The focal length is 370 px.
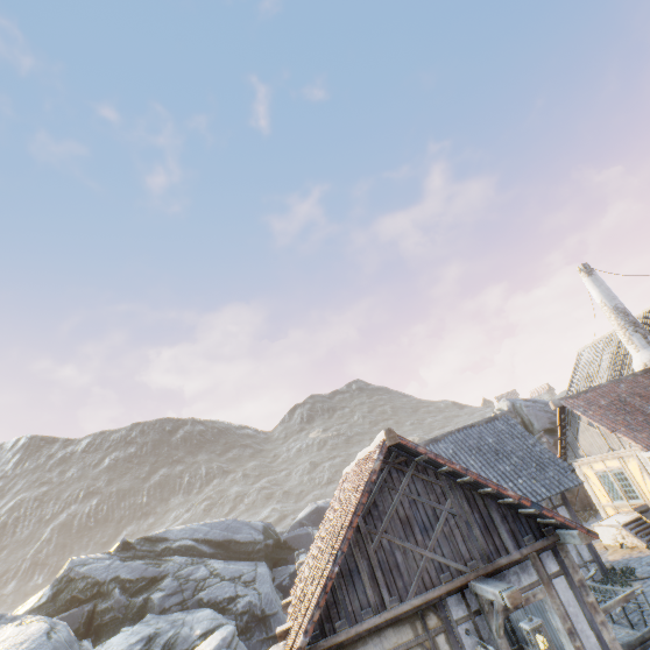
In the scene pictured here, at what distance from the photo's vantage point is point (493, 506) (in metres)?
7.63

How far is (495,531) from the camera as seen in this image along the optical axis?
744 centimetres

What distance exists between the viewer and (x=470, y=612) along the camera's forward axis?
6.98m

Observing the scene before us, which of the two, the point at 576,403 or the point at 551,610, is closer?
the point at 551,610

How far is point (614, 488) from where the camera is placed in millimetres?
15978

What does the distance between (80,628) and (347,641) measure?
19.0 meters

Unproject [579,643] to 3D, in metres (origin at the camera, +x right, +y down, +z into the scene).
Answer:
(4.79, 6.01, 6.84)

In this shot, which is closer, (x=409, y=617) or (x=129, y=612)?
(x=409, y=617)

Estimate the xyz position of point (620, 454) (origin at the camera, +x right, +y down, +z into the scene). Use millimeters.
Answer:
(12296, 5458, 15246)

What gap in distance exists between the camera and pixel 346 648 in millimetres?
6643

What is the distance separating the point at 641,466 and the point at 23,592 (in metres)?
86.6

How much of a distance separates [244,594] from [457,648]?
1586 centimetres

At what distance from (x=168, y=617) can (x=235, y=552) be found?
815cm

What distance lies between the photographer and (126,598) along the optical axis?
18.8 metres

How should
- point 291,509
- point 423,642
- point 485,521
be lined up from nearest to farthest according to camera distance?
point 423,642 < point 485,521 < point 291,509

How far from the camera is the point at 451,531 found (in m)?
7.39

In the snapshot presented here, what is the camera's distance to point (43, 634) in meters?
13.5

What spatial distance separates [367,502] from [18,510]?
335 ft

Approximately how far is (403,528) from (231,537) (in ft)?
70.5

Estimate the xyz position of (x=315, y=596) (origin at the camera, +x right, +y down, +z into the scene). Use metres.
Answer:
(-0.17, 4.87, 6.57)

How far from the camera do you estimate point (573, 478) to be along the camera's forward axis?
12696 mm

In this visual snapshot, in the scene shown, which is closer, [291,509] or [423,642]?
[423,642]

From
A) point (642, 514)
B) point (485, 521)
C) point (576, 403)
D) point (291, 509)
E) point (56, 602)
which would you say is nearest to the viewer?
point (485, 521)
